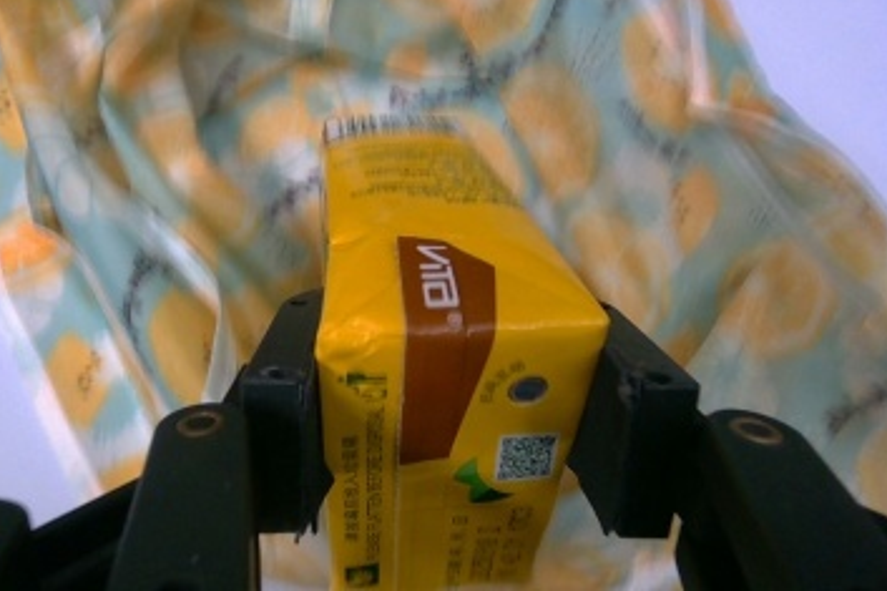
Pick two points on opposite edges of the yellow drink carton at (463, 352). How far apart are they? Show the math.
Actual size ~ 4.1 cm
Edges: (317, 352), (596, 352)
Apparent size = 596 - 317 = 279 px
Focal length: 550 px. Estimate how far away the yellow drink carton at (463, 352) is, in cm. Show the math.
Depth = focal length * actual size / apparent size = 550 * 4.1 / 279 = 8.1 cm
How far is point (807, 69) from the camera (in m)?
0.22
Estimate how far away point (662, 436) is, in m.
0.07
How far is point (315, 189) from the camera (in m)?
0.20
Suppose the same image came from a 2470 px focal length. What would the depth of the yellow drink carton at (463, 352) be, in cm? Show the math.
Depth = focal length * actual size / apparent size = 2470 * 4.1 / 279 = 36.3 cm
